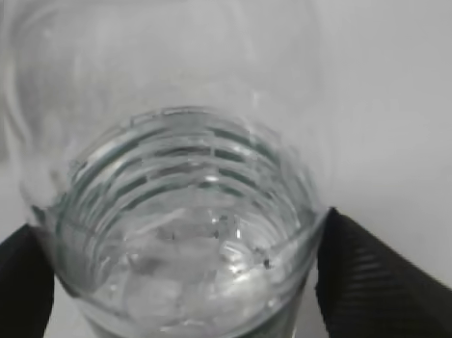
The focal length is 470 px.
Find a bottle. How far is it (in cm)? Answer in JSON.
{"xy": [165, 96], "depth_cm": 25.7}
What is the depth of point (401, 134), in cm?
22.9
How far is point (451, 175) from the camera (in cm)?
21.0
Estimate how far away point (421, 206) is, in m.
0.200
